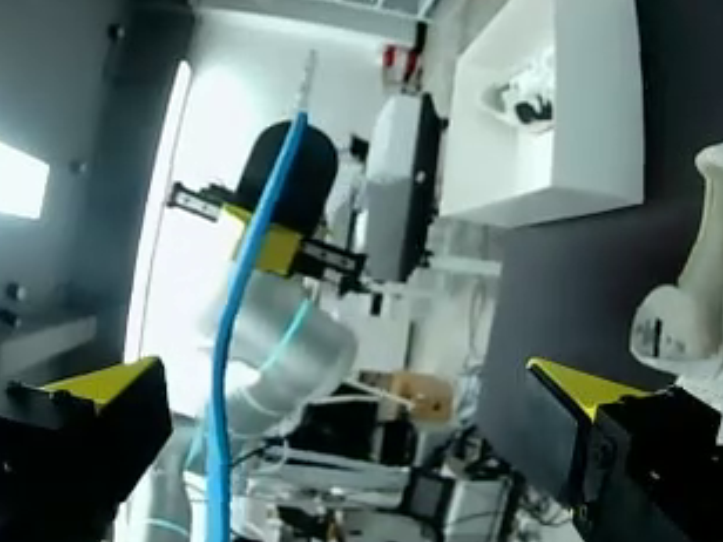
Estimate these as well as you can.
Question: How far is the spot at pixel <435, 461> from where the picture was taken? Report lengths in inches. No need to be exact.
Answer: 97 in

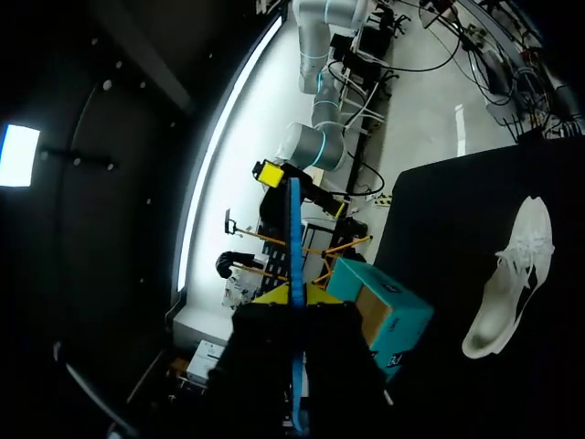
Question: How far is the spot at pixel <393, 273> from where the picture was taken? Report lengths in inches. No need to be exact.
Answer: 23 in

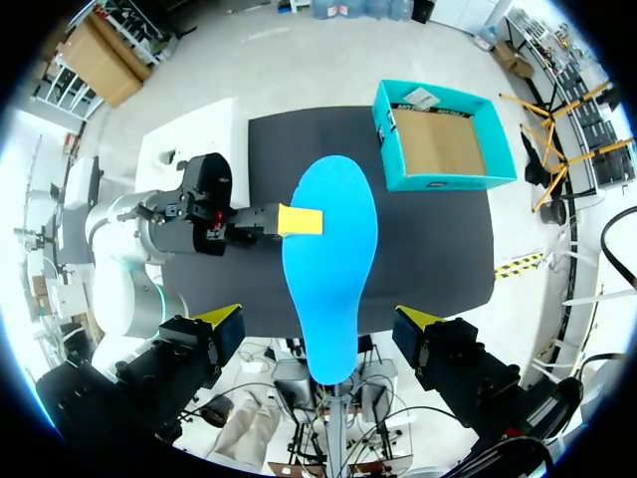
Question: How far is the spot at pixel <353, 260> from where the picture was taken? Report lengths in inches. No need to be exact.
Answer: 7 in

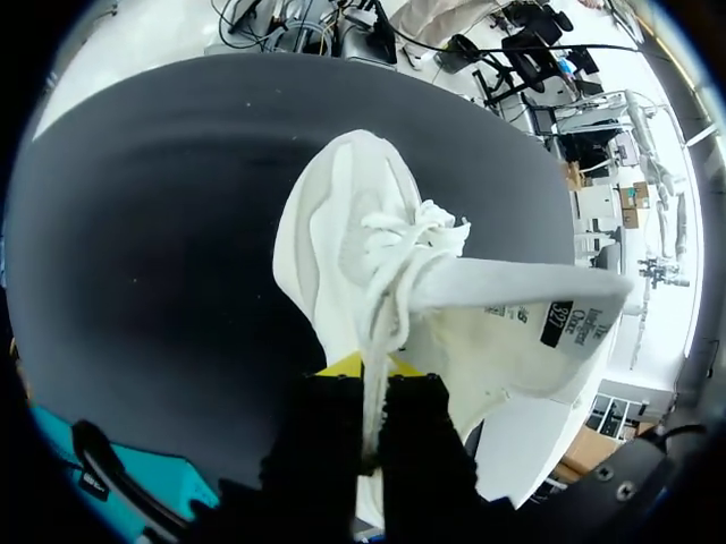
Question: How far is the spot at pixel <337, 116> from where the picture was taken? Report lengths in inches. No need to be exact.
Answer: 7 in

